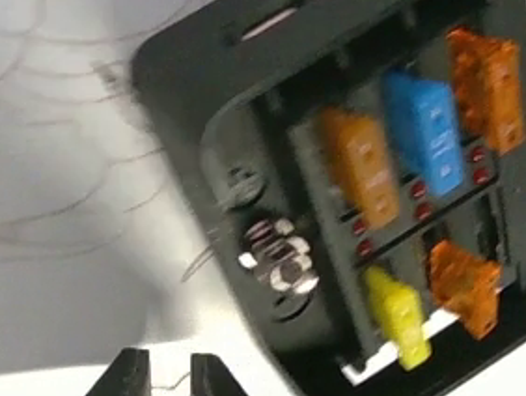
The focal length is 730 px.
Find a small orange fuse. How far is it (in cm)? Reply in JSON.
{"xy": [463, 282], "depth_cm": 13.4}
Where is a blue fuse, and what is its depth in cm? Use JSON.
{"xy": [422, 107], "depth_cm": 10.8}
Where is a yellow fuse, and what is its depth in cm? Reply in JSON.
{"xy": [396, 307], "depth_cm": 13.0}
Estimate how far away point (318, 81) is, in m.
0.11
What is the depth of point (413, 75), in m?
0.11
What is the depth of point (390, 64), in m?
0.11
